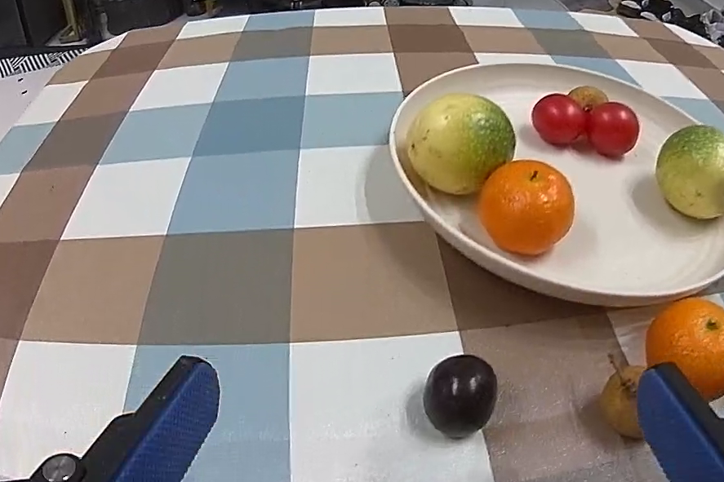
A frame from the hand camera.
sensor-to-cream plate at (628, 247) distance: 26.3cm
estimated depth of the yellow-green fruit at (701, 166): 25.6cm
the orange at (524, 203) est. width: 4.7cm
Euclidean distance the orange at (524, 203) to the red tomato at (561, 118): 10.9cm
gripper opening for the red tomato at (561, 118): 3.5cm
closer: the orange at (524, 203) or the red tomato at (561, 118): the orange
